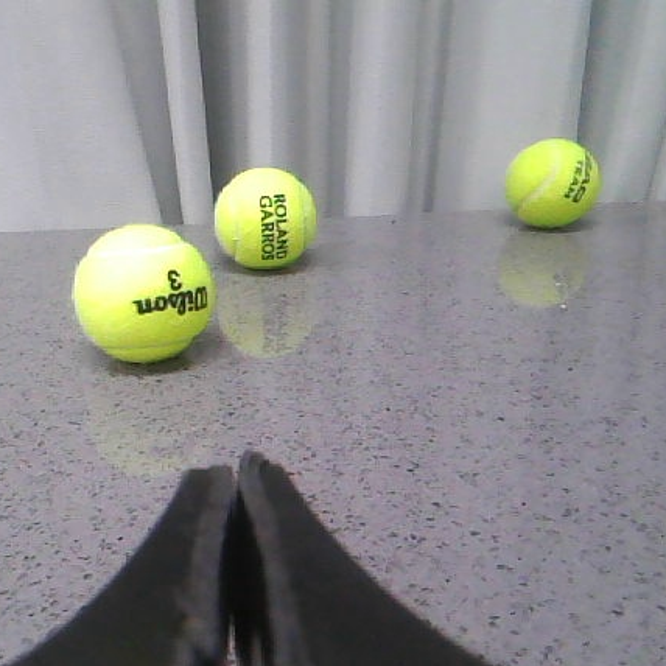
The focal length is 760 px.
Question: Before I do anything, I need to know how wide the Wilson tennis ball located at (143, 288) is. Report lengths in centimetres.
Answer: 6.7 cm

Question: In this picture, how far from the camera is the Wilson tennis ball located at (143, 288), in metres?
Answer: 0.346 m

